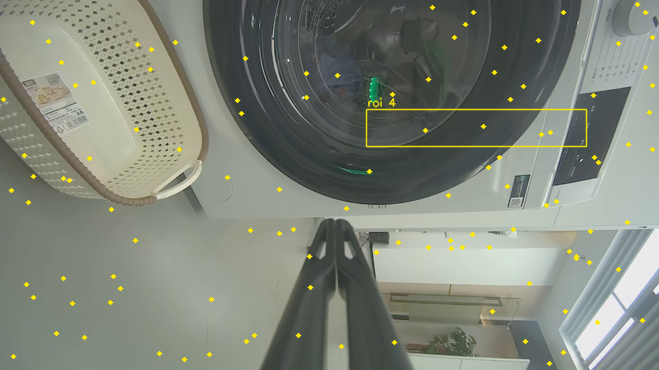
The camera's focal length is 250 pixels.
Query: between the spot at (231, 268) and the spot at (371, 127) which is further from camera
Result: spot at (231, 268)
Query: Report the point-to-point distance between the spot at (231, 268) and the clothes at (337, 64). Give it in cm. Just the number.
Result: 62.3
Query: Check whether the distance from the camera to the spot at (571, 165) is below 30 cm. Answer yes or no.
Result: No.
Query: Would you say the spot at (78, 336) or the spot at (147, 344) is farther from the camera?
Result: spot at (147, 344)
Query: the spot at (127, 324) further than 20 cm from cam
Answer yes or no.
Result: Yes.
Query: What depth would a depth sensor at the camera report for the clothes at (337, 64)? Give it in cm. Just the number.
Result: 48.1
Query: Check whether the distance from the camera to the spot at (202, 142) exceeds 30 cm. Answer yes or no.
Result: Yes.
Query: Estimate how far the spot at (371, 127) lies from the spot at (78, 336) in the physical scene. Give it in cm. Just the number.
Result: 58.1
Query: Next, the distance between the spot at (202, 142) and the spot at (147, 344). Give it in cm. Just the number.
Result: 40.5
